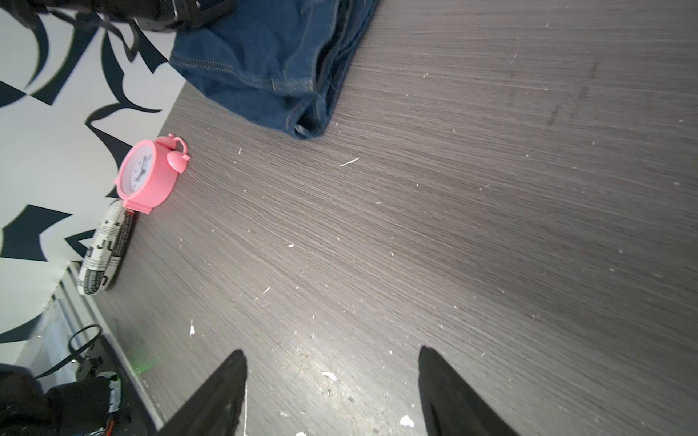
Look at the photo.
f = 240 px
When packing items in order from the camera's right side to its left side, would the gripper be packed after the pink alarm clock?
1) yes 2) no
2
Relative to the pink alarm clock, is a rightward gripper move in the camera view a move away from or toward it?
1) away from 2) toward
1
